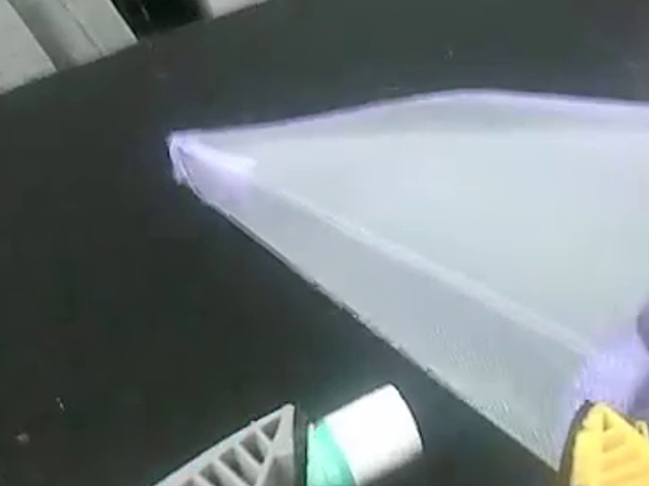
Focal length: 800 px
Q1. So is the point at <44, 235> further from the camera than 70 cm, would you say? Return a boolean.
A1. false

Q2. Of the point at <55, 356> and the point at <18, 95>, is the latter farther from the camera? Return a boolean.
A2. true

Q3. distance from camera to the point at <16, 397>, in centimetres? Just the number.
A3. 28.0

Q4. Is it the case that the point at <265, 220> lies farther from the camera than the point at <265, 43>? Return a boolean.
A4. false

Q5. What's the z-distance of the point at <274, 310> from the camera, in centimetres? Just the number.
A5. 28.7

